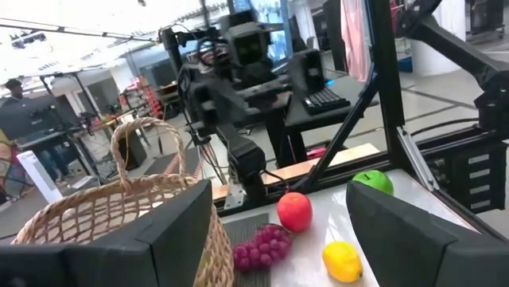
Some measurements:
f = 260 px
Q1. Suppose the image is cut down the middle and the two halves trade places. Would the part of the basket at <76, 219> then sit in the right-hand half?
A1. yes

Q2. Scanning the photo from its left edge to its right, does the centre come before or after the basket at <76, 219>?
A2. after

